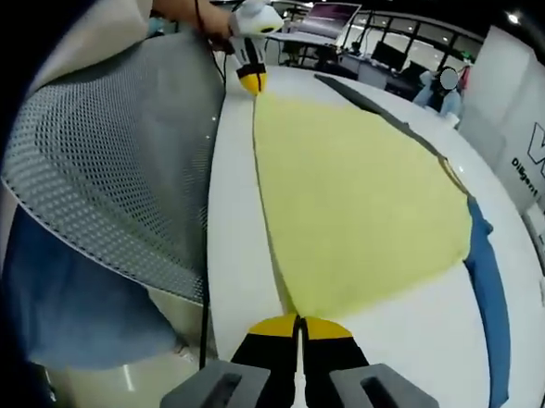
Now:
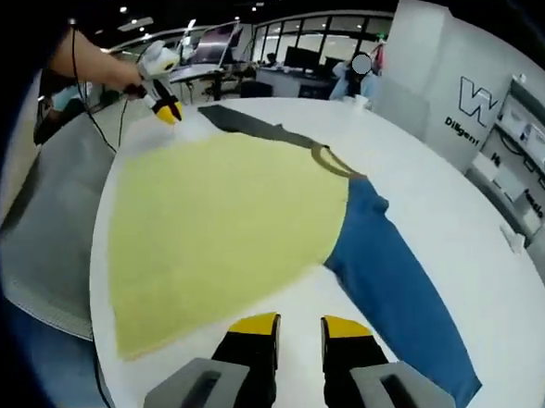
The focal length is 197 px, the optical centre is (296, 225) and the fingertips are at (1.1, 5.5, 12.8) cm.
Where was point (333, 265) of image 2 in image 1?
[469, 264]
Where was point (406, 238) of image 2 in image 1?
[497, 262]
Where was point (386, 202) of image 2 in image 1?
[491, 226]
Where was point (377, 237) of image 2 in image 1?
[486, 253]
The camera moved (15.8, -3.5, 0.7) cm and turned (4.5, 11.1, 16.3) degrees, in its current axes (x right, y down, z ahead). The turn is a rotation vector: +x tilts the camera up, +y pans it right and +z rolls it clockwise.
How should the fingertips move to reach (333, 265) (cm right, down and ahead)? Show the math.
Same point in image 1: (469, 264)
Lens distortion: too large to triangulate
Estimated depth ≈ 21.8 cm
Right of the camera = (x − centre x) × depth / focal length = (333 − 296) × 21.8 / 197 = 4.1 cm
Down from the camera = (y − centre y) × depth / focal length = (265 − 225) × 21.8 / 197 = 4.4 cm
From the fingertips = (right, down, depth) − fingertips = (4.1, 4.4, 21.8) − (1.1, 5.5, 12.8) = (3.0, -1.1, 9.0) cm
Is that point where the fingertips would close? no
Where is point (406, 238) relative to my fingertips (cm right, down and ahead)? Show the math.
Same point in image 1: (497, 262)
Lens distortion: too large to triangulate
Estimated depth ≈ 27.3 cm
Right of the camera ≈ 17.1 cm
Down from the camera ≈ 2.0 cm
From the fingertips = (right, down, depth) − fingertips = (17.1, 2.0, 27.3) − (1.1, 5.5, 12.8) = (16.0, -3.5, 14.5) cm
Is that point where the fingertips would close? no
